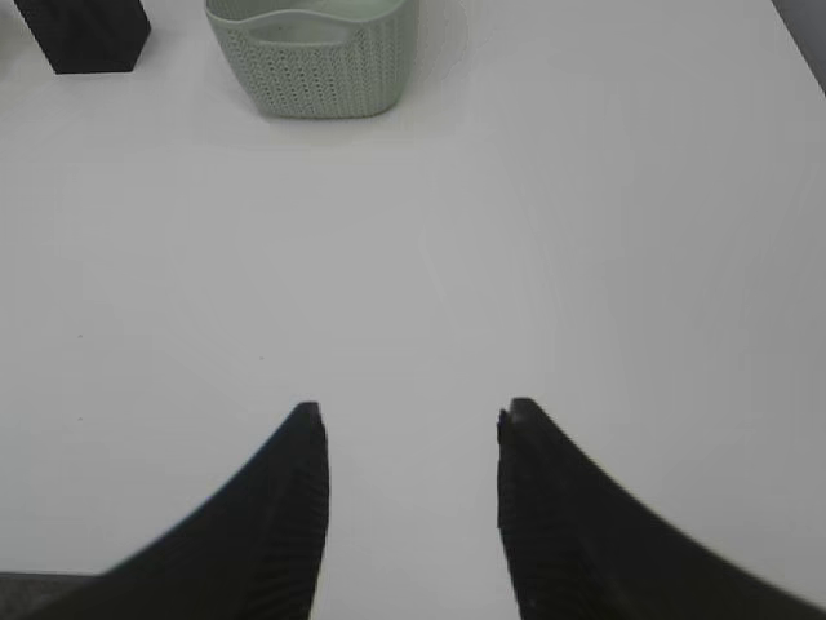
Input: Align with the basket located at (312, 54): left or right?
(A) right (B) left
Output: (B)
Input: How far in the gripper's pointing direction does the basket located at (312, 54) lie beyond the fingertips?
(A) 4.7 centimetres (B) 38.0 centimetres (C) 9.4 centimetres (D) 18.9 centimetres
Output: (B)
